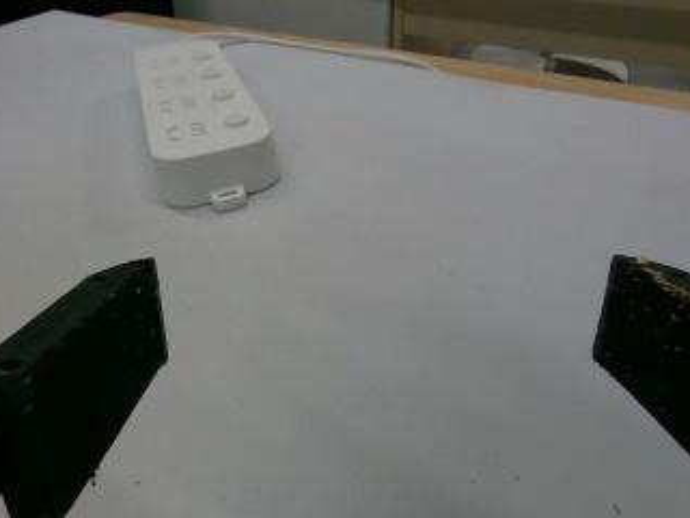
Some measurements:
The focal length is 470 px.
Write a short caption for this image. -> A white power strip on a pale table, seen between two dark gripper jaws.
How far away from the viewer does the surface at 259,415 sit (metres)? -> 0.163
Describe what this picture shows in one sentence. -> Two dark gripper fingers reach in from the sides over a white tabletop, with a white power strip and its cord lying toward the back left.
Camera distance of the strip at 197,113 (metres)? -> 0.283
the surface at 389,119 further than 0.1 m from cam -> yes
Depth ordering question: the surface at 229,102 in front of the surface at 376,445 relative to the camera? -> no
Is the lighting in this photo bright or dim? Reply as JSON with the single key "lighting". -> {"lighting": "dim"}
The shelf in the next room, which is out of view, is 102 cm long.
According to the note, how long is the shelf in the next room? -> The shelf in the next room is 102 cm long.
